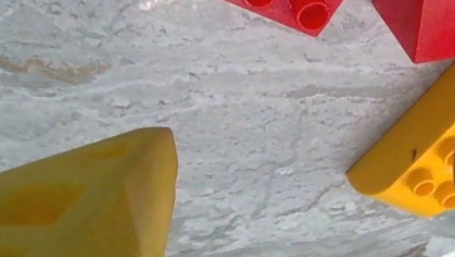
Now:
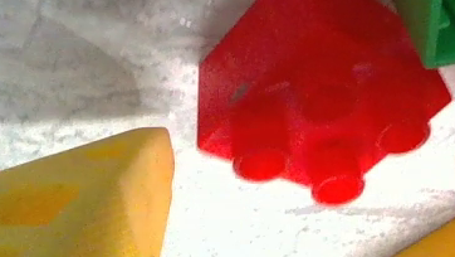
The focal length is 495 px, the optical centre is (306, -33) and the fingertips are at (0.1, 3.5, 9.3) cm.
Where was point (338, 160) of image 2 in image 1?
out of view
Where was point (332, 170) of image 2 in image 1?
[308, 1]
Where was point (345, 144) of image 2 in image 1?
out of view
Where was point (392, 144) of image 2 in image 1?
out of view
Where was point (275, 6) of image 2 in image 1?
out of view
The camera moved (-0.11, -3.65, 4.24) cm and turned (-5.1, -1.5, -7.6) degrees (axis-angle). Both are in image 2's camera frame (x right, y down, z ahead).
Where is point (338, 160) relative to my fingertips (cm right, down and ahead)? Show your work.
Match in image 1: out of view, so can't triangulate
Depth: about 8.2 cm
Right of the camera = (x - centre x) * depth / focal length = (338 - 306) * 8.2 / 495 = 0.5 cm
Down from the camera = (y - centre y) * depth / focal length = (160 - (-33)) * 8.2 / 495 = 3.2 cm
From the fingertips = (right, down, depth) - fingertips = (0.5, 3.2, 8.2) - (0.1, 3.5, 9.3) = (0.4, -0.3, -1.1) cm
Between the fingers? yes
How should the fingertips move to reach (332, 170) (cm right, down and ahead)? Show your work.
Match in image 1: (308, 1)
Lens distortion: small
With the camera's turn undone = (308, 1) rotated by (5.1, 1.5, 7.6) degrees = (319, -42)
Parallax in y = -42 - 170 = -212 px
Pixels from centre = -42 - (-33) = -9 px
Depth = (focal length * move down - pixels from centre * move ahead) / parallax = (495 * (-3.65) - (-9) * 4.24) / (-212) = (-1806.75 - (-38.16)) / (-212) = -1768.59 / (-212) = 8.3 cm
Right of the camera = (x - centre x) * depth / focal length = (332 - 306) * 8.3 / 495 = 0.4 cm
Down from the camera = (y - centre y) * depth / focal length = (170 - (-33)) * 8.3 / 495 = 3.4 cm
From the fingertips = (right, down, depth) - fingertips = (0.4, 3.4, 8.3) - (0.1, 3.5, 9.3) = (0.3, -0.1, -1.0) cm
Between the fingers? yes
